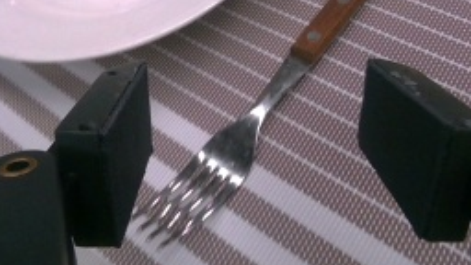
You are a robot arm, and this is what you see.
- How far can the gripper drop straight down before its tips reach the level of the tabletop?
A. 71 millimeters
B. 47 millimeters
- A
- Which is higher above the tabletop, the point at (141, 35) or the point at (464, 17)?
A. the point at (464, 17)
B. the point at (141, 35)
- B
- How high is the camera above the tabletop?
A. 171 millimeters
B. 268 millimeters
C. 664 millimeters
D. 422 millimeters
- A
